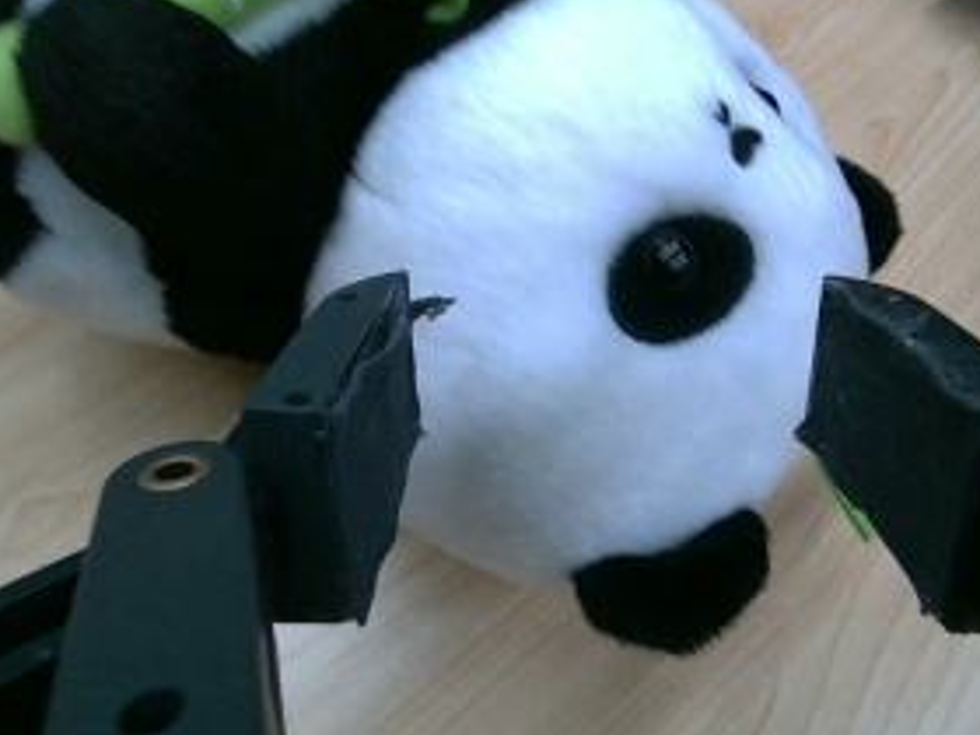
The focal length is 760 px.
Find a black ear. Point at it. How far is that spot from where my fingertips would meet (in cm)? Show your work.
Where the fingertips would meet: at (608, 361), depth ≈ 11.2 cm
Black ear: at (666, 600), depth ≈ 13.4 cm
Forward = object depth - fingertip depth = 13.4 - 11.2 = 2.2 cm
Right of the fingertips ≈ 1.3 cm
Down from the fingertips ≈ 4.4 cm
Total distance = sqrt(forward^2 + right^2 + down^2) = sqrt(2.2^2 + 1.3^2 + 4.4^2) = 5.1 cm
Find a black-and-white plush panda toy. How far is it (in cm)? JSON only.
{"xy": [547, 148], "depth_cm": 12.5}
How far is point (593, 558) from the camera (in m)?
0.135
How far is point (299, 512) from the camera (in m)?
0.073
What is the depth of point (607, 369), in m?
0.127
